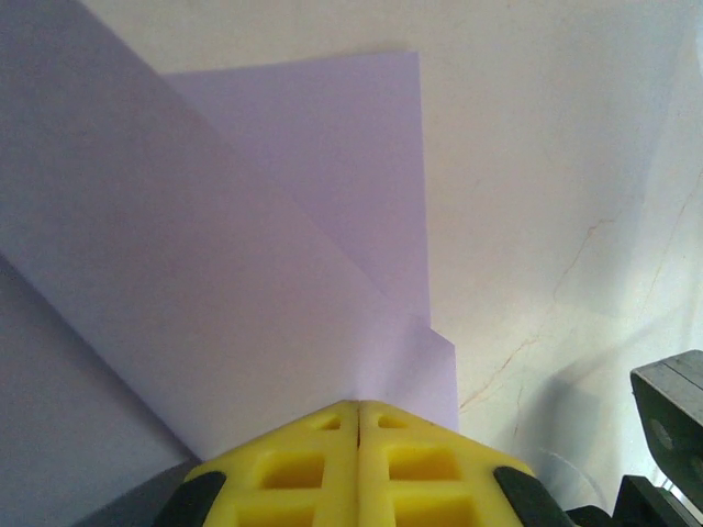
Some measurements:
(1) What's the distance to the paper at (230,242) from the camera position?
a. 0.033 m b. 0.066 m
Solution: b
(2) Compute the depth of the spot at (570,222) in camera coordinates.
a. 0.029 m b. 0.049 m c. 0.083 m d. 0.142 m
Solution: d
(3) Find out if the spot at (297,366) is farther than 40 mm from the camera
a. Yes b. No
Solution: a
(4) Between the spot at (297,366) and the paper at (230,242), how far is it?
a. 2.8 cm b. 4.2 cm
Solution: a
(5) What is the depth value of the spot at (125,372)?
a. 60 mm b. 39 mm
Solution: a
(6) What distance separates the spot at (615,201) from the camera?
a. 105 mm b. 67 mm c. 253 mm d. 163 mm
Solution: d
